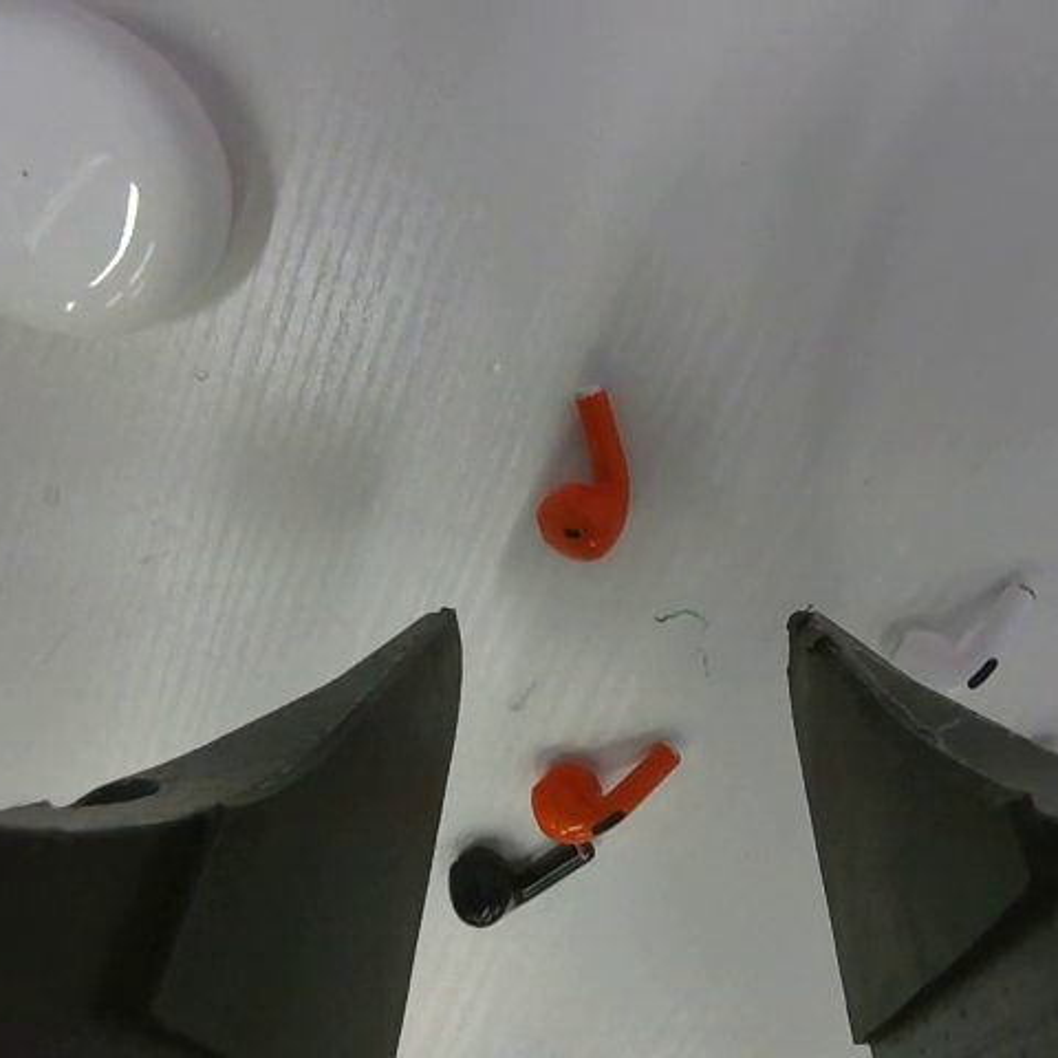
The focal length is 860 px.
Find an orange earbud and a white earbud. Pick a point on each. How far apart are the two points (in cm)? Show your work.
Orange earbud: pixel (583, 516), depth ≈ 15.8 cm
White earbud: pixel (951, 660), depth ≈ 17.2 cm
Gap across the image ≈ 7.8 cm
Depth gap = 17.2 - 15.8 = 1.4 cm
Distance = √(gap across the image² + depth gap²) = √(7.8² + 1.4²) = 7.9 cm
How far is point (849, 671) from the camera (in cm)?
11.3
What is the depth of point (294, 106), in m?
0.143
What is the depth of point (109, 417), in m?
0.159
